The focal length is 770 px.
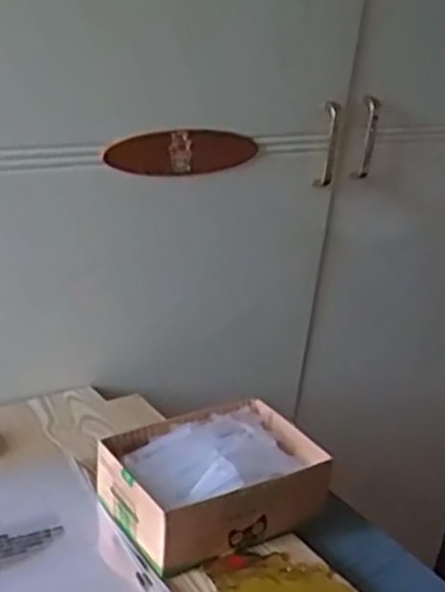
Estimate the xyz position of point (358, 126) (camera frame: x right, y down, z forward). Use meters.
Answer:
(0.173, -0.216, 1.019)

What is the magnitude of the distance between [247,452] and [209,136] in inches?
14.48

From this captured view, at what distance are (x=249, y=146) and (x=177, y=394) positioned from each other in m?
0.61

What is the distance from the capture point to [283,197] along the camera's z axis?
1.07 metres

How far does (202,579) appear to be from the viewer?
639 millimetres

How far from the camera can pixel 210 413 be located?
2.488ft

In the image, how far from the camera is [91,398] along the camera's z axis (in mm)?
905

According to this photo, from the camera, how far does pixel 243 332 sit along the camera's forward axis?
1278 mm

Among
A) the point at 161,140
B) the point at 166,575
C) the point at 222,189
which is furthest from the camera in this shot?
the point at 222,189

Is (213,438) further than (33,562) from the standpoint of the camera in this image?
Yes

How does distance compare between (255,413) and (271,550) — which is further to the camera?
(255,413)

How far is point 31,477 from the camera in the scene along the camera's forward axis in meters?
0.74

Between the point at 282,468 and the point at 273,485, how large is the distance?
4.6 cm

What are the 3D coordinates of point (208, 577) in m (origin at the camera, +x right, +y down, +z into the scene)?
(-0.012, 0.241, 0.641)

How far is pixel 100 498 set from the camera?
72.0cm

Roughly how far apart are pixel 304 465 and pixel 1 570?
0.942ft

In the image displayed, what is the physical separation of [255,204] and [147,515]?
1.892 ft

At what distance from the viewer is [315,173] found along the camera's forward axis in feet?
3.31

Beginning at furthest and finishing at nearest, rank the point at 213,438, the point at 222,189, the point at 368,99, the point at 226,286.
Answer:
the point at 226,286 → the point at 222,189 → the point at 368,99 → the point at 213,438

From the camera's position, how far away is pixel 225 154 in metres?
0.91

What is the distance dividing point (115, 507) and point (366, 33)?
0.66m

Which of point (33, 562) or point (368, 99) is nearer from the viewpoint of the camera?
point (33, 562)

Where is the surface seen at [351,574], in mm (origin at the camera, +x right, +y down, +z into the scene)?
(122, 262, 712)
